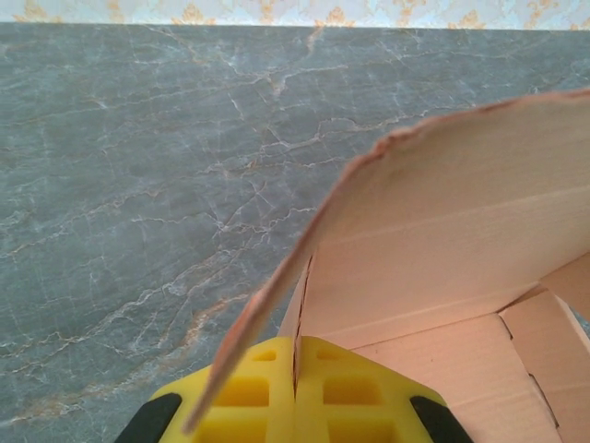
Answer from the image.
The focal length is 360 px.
Q1. Pixel (77,283) is how far from the camera?
A1. Pixel (77,283) is at a depth of 20.8 cm.

Q2. Pixel (59,156) is how far from the camera?
A2. Pixel (59,156) is at a depth of 25.1 cm.

Q3. Pixel (242,384) is how far from the camera?
A3. Pixel (242,384) is at a depth of 7.1 cm.

Q4. Pixel (199,396) is how far from the camera?
A4. Pixel (199,396) is at a depth of 6.3 cm.

